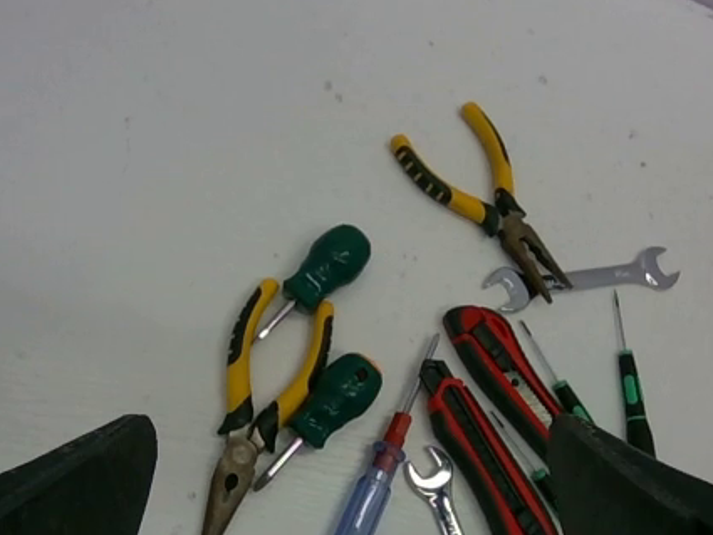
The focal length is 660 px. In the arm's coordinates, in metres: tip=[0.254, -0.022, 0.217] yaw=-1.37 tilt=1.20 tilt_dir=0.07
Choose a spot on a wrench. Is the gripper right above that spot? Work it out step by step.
Wrench: at (435, 488)
Spot straight below the gripper: (234, 500)
Gap right in the image: about 0.119 m
Gap up in the image: about 0.010 m
Image right, in the arm's axes = (cos(yaw), sin(yaw)) = (cos(-1.37), sin(-1.37)) = (0.199, -0.980)
Image up, in the arm's axes = (-sin(yaw), cos(yaw)) = (0.980, 0.199)
Move = gap right * image right + gap up * image up = 0.119 * (0.199, -0.980) + 0.010 * (0.980, 0.199) = (0.033, -0.115) m
Target = tip + move = (0.254, -0.022) + (0.033, -0.115) = (0.287, -0.137) m
Length of the move = sqrt(0.033^2 + (-0.115)^2) = 0.120 m
Lined up (within 0.02 m)? 0.120 >= 0.02, so no
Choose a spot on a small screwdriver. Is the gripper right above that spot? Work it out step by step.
Small screwdriver: at (364, 507)
Spot straight below the gripper: (234, 500)
Gap right in the image: about 0.072 m
Gap up in the image: about -0.002 m
Image right, in the arm's axes = (cos(yaw), sin(yaw)) = (cos(-1.37), sin(-1.37)) = (0.199, -0.980)
Image up, in the arm's axes = (-sin(yaw), cos(yaw)) = (0.980, 0.199)
Move = gap right * image right + gap up * image up = 0.072 * (0.199, -0.980) + (-0.002) * (0.980, 0.199) = (0.012, -0.071) m
Target = tip + move = (0.254, -0.022) + (0.012, -0.071) = (0.266, -0.093) m
Length of the move = sqrt(0.012^2 + (-0.071)^2) = 0.072 m
Lined up (within 0.02 m)? 0.072 >= 0.02, so no
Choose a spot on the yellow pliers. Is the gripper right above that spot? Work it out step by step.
Yellow pliers: at (502, 217)
Spot straight below the gripper: (234, 500)
Gap right in the image: about 0.173 m
Gap up in the image: about 0.197 m
Image right, in the arm's axes = (cos(yaw), sin(yaw)) = (cos(-1.37), sin(-1.37)) = (0.199, -0.980)
Image up, in the arm's axes = (-sin(yaw), cos(yaw)) = (0.980, 0.199)
Move = gap right * image right + gap up * image up = 0.173 * (0.199, -0.980) + 0.197 * (0.980, 0.199) = (0.227, -0.130) m
Target = tip + move = (0.254, -0.022) + (0.227, -0.130) = (0.481, -0.152) m
Length of the move = sqrt(0.227^2 + (-0.130)^2) = 0.262 m
Lined up (within 0.02 m)? 0.262 >= 0.02, so no
